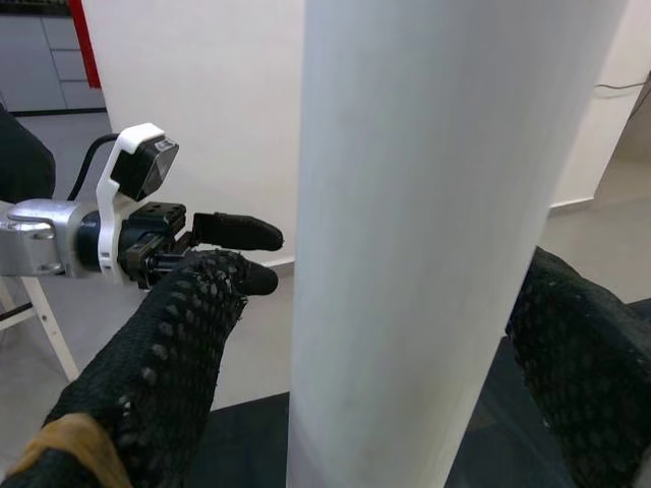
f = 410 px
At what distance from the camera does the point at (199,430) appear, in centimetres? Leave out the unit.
7.3
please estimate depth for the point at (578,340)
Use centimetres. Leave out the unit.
6.8
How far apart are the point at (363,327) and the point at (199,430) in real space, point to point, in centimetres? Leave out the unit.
3.5
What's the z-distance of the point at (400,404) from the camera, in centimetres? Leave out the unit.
6.8
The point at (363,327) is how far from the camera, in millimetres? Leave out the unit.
65
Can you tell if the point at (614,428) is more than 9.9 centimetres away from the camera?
no
